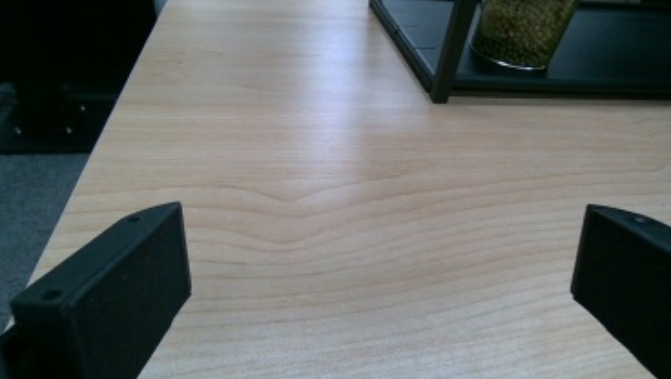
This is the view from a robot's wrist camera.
In terms of distance from the camera, does the point at column 551, row 277 exceed the point at column 37, row 208?
a. Yes
b. No
b. No
Tell me how far into the scene the point at column 81, row 184 sits, measured from the camera.
a. 12.3 cm
b. 17.8 cm
b. 17.8 cm
In this picture, how far from the camera is the point at column 258, row 192?
a. 18.3 cm
b. 27.4 cm
a. 18.3 cm
What's the depth to the point at column 394, row 316?
a. 9.3 cm
b. 14.0 cm
b. 14.0 cm
What's the depth to the point at column 562, row 84?
a. 27.5 cm
b. 57.0 cm
c. 244.8 cm
d. 118.1 cm
a. 27.5 cm
I'm checking: the point at column 567, row 104 further than 12 cm from the camera?
a. No
b. Yes
b. Yes
What's the spatial distance between the point at column 258, row 192 and the point at column 81, row 184?
a. 1.5 cm
b. 4.5 cm
c. 7.8 cm
d. 2.6 cm
c. 7.8 cm
